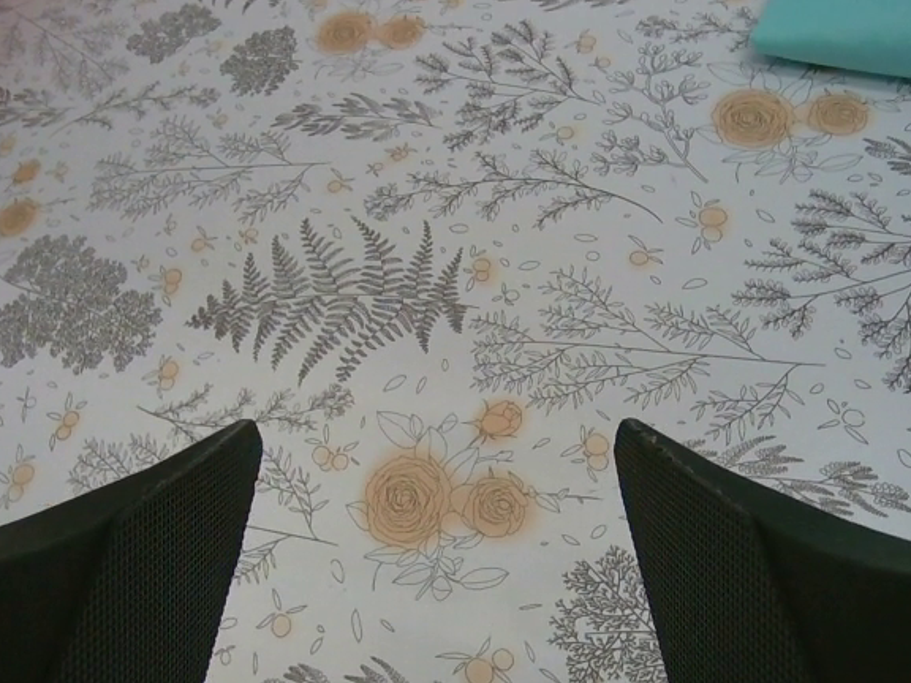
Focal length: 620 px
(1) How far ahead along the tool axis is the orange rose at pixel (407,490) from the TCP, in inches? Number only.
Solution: 2.1
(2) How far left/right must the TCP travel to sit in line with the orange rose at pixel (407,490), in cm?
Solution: 1.5 to the left
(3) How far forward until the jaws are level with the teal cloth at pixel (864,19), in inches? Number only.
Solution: 9.5
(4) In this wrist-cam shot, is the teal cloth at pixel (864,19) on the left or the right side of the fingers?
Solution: right
